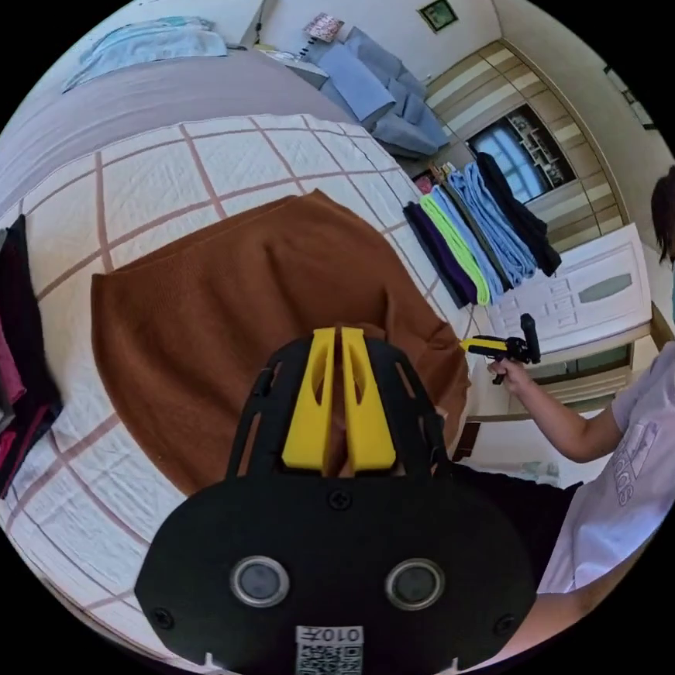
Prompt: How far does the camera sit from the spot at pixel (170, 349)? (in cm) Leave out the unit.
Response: 20.4

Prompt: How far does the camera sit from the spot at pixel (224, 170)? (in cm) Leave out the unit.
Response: 29.0

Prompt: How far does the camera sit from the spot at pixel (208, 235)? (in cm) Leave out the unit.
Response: 25.6

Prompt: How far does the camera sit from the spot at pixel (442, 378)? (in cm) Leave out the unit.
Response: 46.0

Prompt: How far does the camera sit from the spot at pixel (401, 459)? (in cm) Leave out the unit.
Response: 6.2

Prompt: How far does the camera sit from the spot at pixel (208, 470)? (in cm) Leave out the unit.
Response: 19.6

